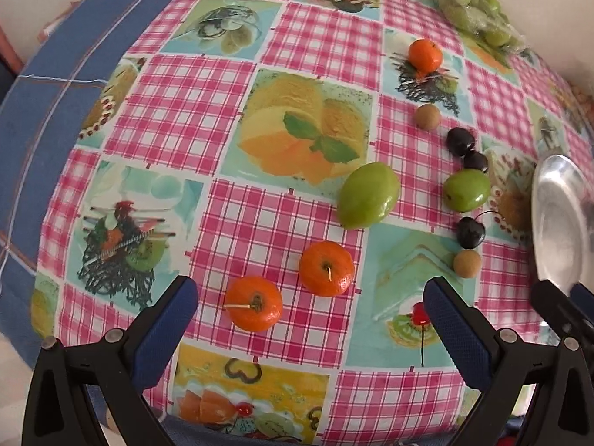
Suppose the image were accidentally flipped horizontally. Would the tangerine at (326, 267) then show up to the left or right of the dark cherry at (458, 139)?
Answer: right
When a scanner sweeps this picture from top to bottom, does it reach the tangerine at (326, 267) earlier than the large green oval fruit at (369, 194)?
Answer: no
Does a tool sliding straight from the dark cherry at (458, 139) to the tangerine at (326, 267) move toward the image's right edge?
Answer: no
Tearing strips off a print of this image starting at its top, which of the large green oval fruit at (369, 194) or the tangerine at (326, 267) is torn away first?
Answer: the large green oval fruit
